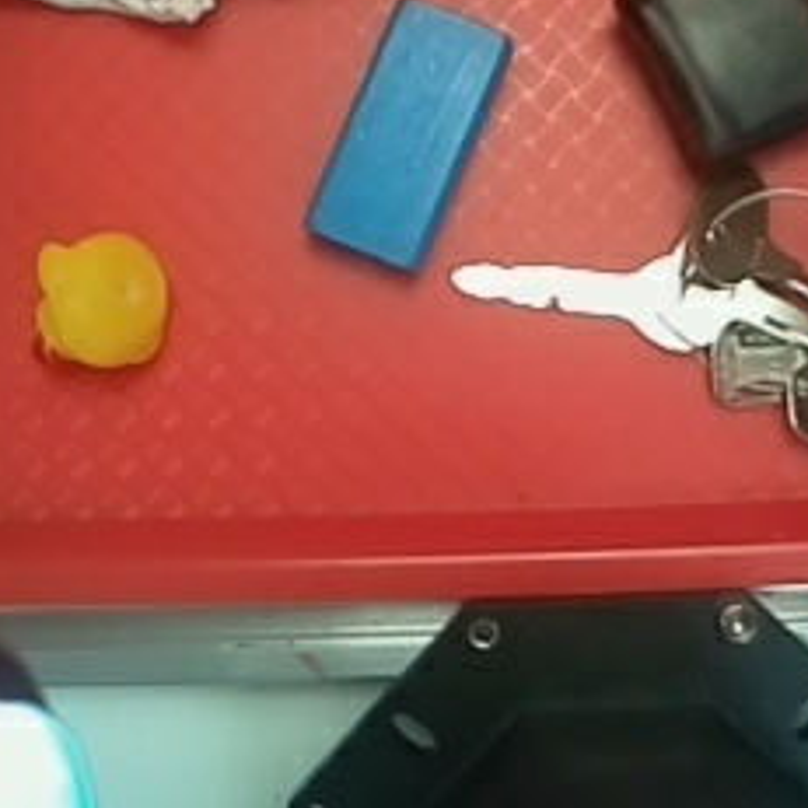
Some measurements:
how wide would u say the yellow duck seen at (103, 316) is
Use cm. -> approximately 3.1 cm
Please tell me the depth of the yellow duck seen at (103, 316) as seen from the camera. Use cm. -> approximately 29.2 cm
